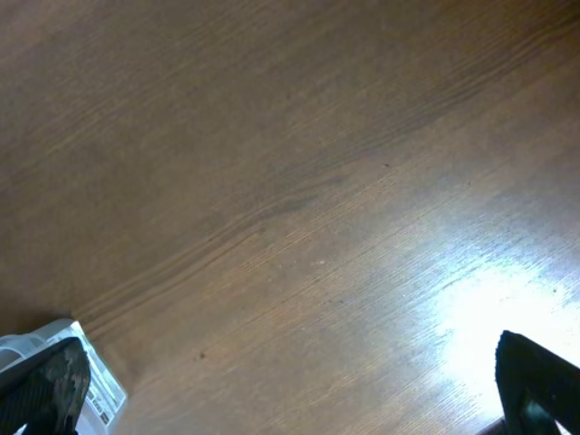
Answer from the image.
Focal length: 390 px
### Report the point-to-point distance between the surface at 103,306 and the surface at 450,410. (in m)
roughly 0.378 m

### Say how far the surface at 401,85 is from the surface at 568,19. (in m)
roughly 0.190 m

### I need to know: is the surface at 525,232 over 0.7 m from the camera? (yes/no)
no

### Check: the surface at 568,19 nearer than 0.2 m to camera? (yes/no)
no

